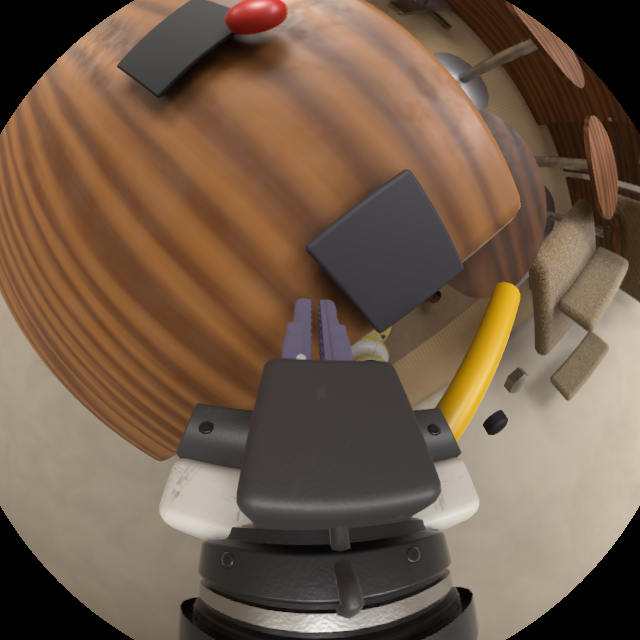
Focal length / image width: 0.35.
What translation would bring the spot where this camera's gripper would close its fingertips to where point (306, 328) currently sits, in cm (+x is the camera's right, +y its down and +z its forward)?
(-0.4, 1.3, -4.3)

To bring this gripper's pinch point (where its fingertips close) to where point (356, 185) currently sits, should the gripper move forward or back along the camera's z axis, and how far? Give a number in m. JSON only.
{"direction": "back", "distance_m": 0.032}

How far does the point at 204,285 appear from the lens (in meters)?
0.166

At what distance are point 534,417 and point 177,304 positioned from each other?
1582mm

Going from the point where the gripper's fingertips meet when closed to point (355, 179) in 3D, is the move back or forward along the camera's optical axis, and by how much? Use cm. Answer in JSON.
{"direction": "back", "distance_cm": 3.4}

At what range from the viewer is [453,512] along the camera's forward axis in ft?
0.105

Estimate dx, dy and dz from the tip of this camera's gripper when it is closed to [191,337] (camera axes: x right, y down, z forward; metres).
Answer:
(-0.119, 0.025, 0.021)

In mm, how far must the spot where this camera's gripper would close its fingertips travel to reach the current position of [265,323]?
48

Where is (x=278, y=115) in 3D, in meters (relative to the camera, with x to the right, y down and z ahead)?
(-0.029, -0.142, 0.107)

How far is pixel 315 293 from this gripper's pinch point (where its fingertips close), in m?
0.015

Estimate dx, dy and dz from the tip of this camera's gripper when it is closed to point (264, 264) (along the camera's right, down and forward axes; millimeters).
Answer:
(-38, -34, -7)

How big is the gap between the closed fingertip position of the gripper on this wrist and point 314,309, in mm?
14

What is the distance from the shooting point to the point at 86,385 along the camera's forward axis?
0.747ft

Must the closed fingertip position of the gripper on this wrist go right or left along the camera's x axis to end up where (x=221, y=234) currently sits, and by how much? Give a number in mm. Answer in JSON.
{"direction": "left", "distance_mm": 70}

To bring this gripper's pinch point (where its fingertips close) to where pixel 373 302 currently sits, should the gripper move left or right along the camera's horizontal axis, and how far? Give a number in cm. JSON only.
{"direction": "right", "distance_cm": 4.3}

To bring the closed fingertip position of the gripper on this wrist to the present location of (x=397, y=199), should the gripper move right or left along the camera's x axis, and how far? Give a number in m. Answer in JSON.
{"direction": "right", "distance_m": 0.053}

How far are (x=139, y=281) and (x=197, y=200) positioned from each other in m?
0.097

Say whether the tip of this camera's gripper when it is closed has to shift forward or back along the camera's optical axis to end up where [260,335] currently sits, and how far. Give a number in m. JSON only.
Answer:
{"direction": "forward", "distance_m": 0.024}

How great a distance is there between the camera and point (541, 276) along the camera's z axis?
0.424 meters

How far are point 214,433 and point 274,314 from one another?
13.7cm
